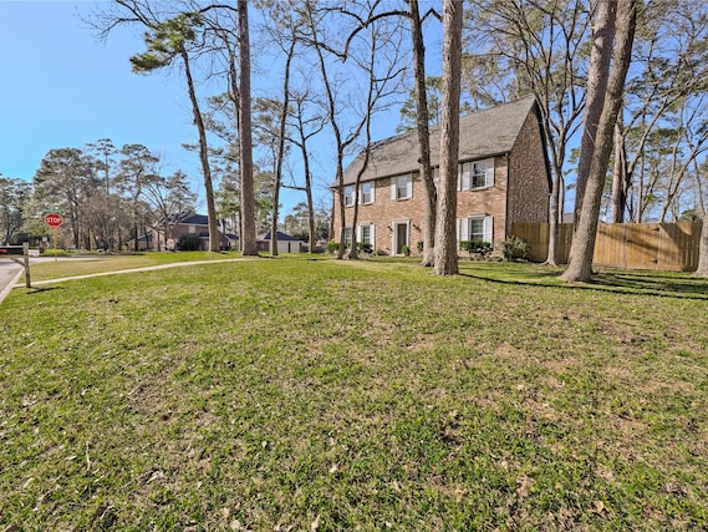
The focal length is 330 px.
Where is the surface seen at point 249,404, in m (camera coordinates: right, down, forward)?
(-0.89, 1.18, 2.80)

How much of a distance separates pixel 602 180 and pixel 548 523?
6413 mm

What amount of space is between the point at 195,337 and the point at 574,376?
4112mm

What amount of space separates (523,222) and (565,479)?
591 inches

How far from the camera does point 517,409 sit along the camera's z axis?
2607 mm

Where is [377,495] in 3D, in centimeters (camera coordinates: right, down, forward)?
(14, 137, 196)

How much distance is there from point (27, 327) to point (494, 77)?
51.8 ft

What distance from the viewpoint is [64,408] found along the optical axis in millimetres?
2884

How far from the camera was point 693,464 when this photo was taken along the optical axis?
204cm

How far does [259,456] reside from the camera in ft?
7.45

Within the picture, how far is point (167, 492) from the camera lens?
2.04 meters

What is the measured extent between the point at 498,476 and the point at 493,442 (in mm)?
281

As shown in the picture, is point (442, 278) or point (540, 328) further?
point (442, 278)

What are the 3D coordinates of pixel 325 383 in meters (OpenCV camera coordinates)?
(-0.26, 1.09, 3.05)

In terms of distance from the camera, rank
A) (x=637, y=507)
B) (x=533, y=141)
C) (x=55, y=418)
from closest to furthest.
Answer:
(x=637, y=507) < (x=55, y=418) < (x=533, y=141)

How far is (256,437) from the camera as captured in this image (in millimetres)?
2436

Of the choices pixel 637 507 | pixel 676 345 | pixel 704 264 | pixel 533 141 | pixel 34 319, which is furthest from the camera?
pixel 533 141

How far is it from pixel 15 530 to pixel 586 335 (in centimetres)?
497

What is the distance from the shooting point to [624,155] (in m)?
13.7

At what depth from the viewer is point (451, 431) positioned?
2413 mm

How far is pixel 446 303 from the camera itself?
16.0 ft

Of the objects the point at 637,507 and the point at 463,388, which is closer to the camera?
the point at 637,507

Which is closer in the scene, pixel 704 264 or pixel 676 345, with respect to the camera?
pixel 676 345
